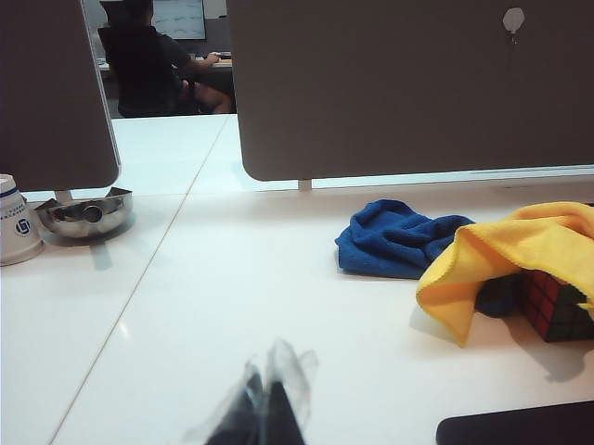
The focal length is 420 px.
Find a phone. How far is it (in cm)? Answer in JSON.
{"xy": [555, 424], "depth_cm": 27.5}
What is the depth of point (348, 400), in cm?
31.1
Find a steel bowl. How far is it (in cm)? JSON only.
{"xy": [81, 218], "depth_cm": 54.1}
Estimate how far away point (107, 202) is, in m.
0.558
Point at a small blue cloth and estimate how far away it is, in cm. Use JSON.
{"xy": [393, 241], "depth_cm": 47.1}
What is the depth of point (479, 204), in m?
0.636
